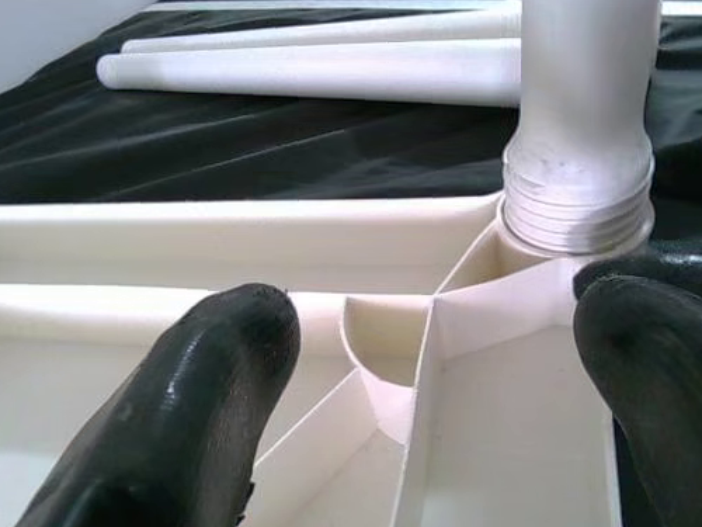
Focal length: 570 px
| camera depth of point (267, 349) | 8.5 cm. |
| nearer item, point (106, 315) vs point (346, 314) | Point (346, 314). |
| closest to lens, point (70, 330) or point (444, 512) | Point (444, 512). |
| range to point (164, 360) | 7.2 cm. |
